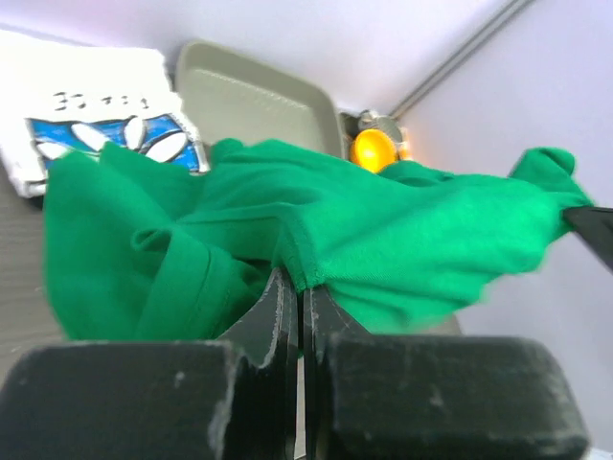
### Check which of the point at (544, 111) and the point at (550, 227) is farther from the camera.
point at (544, 111)

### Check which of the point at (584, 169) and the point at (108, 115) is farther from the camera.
point at (584, 169)

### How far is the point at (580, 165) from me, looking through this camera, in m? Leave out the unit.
0.729

